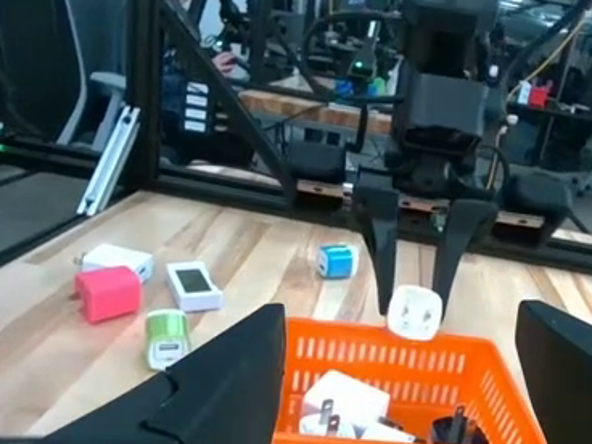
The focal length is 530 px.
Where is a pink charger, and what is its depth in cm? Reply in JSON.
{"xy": [106, 287], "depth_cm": 40.1}
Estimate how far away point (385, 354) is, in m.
0.357
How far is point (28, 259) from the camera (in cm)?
47.6
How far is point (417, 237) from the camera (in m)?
0.691
